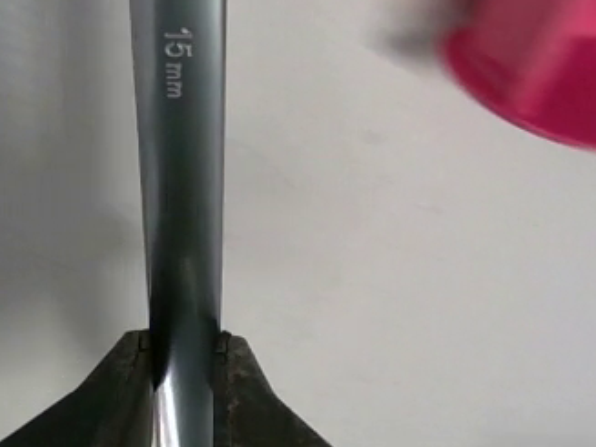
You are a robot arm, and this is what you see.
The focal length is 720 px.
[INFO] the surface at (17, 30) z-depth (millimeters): 131
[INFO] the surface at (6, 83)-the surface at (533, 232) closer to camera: surface at (6, 83)
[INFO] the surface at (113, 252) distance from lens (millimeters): 175
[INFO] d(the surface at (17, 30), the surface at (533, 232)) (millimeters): 176
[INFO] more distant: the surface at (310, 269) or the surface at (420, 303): surface at (420, 303)
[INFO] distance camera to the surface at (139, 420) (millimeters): 108
